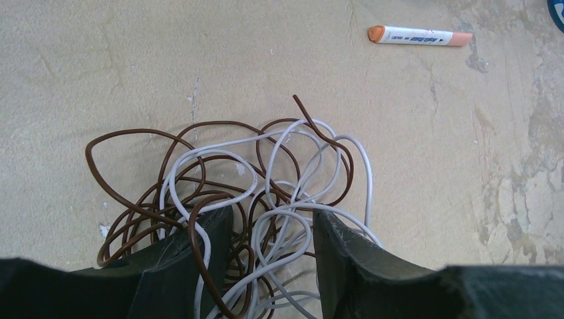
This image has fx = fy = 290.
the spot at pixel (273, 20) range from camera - 191mm
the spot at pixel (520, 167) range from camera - 284mm
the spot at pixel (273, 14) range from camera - 192mm
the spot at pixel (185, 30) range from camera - 164mm
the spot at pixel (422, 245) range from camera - 210mm
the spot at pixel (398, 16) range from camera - 248mm
